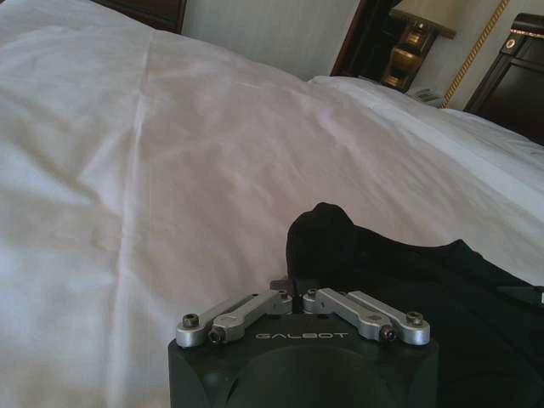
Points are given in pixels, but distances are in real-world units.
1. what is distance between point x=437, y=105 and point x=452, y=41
Around 0.51 m
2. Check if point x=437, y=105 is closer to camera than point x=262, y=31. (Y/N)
Y
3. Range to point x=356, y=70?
Around 3.29 m
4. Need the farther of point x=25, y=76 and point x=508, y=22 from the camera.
Point x=508, y=22
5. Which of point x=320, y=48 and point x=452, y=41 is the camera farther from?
Point x=320, y=48
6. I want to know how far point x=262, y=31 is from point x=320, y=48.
Around 0.60 m
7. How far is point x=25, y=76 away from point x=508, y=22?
Around 2.27 m
